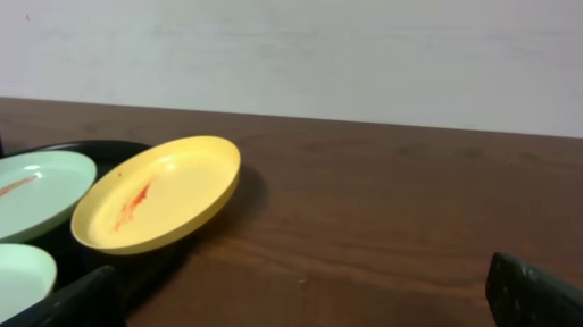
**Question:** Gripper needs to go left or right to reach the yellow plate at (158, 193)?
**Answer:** left

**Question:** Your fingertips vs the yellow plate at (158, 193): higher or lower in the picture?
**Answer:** lower

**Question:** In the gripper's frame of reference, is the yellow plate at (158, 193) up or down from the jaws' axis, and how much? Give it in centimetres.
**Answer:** 13.7 centimetres down

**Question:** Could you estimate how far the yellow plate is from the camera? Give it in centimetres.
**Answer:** 40.8 centimetres

